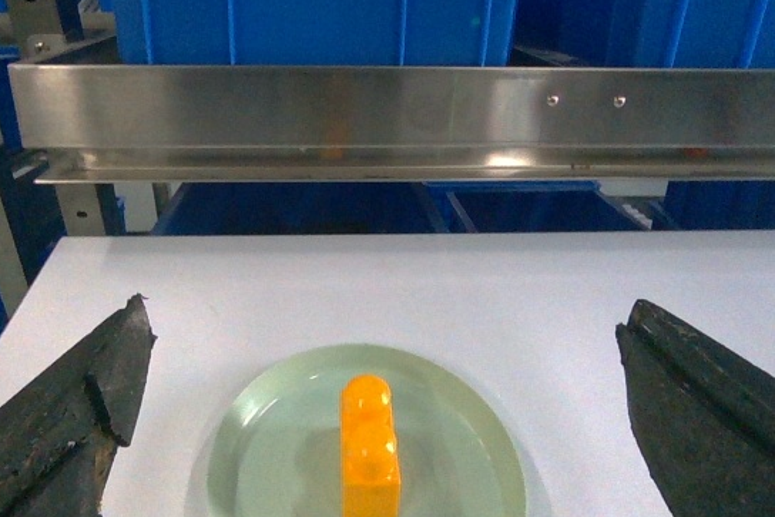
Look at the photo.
**Question:** Compute the distance along the gripper's forward axis from the finger tips to the yellow block. Reply in plain English.
**Answer:** Around 4.5 inches forward.

**Question:** Relative to the claw's center line in the wrist camera, how far up or down is the yellow block? Reply in plain English.
**Answer:** Jog 7.7 inches down.

